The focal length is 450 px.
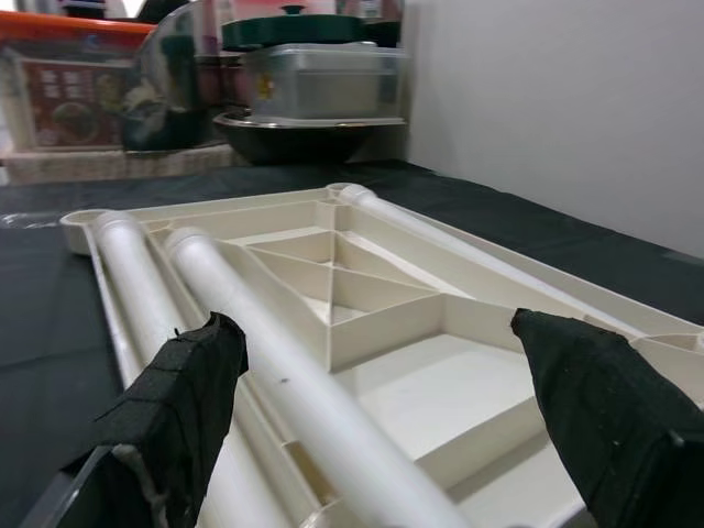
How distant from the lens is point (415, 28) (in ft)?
3.069

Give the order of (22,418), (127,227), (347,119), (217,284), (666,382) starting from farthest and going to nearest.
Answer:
1. (347,119)
2. (127,227)
3. (217,284)
4. (22,418)
5. (666,382)

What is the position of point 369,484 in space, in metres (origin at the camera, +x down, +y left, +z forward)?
(0.085, -0.005, 0.172)

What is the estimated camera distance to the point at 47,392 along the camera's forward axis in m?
0.287

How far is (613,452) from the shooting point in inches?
2.78

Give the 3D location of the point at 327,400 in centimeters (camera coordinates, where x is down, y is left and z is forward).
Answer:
(6.7, 1.4, 21.8)

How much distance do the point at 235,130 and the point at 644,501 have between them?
38.00 inches

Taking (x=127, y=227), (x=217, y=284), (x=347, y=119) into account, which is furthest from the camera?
(x=347, y=119)

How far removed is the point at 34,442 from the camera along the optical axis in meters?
0.248

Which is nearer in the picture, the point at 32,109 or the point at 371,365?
the point at 371,365

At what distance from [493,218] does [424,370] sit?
408 millimetres

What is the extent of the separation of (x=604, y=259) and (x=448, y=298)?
28.8 cm

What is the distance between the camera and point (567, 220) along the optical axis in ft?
2.287

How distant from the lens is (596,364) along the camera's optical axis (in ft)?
0.254

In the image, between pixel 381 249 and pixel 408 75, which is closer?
pixel 381 249

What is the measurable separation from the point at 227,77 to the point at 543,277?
1.050 meters

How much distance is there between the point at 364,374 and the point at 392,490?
0.468ft

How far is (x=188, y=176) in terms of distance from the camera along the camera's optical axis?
829 millimetres

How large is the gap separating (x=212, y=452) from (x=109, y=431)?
26 mm

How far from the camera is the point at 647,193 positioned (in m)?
0.623

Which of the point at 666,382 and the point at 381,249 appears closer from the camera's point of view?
the point at 666,382

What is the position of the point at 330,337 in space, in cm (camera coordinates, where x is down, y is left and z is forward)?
(5.1, 1.7, 30.8)

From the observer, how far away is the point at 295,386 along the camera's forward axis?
9.14 inches
